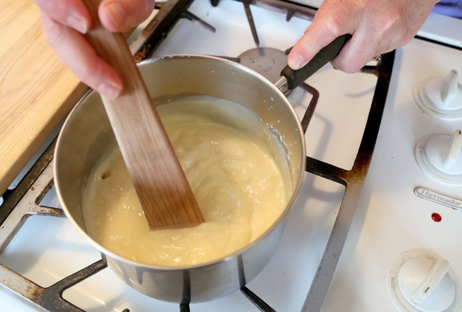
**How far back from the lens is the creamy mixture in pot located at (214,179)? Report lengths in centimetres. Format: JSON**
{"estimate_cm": 44.9}

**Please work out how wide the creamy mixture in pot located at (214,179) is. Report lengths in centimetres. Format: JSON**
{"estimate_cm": 19.0}

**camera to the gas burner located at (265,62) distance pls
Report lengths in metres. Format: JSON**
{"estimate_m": 0.511}

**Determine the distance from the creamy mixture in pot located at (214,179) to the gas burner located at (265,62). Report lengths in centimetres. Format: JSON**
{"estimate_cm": 14.5}

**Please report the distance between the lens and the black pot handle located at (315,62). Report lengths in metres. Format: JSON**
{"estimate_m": 0.393}

